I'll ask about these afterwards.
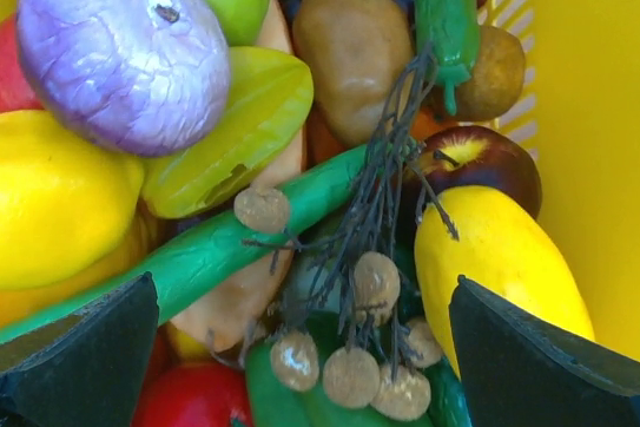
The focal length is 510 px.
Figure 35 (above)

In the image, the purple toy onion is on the left.
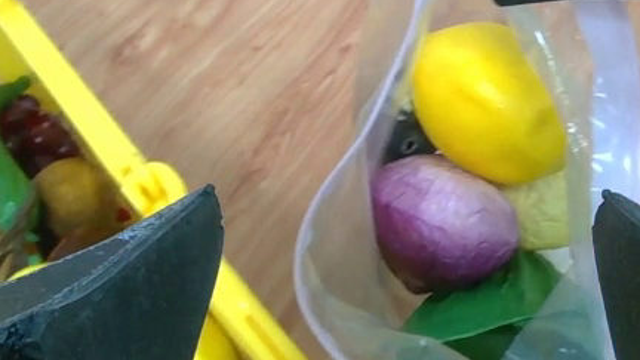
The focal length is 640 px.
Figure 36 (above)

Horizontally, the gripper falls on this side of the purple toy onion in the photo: left
